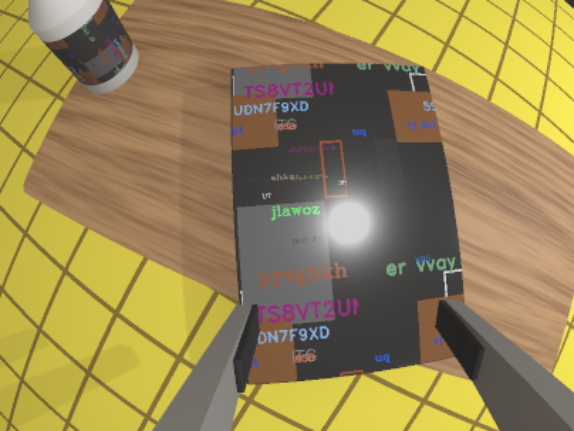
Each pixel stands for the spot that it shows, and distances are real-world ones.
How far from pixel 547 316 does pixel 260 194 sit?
26.7 cm

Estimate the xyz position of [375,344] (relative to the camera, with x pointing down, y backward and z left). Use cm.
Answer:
(8.0, -19.3, -5.5)

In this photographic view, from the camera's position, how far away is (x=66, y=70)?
26.5 centimetres

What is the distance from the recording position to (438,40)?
0.897 feet

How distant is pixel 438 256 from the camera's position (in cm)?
20.3

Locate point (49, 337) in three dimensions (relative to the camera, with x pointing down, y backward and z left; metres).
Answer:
(0.098, -0.219, 0.200)

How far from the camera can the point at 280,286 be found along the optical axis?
19.9 cm

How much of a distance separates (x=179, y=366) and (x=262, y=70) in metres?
0.22

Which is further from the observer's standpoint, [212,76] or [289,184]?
[212,76]

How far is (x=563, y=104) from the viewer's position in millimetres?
267

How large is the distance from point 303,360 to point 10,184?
0.30 m

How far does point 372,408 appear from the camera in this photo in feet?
0.70

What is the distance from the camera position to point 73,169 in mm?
245

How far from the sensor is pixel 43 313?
22.3 cm

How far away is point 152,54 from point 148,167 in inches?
4.34
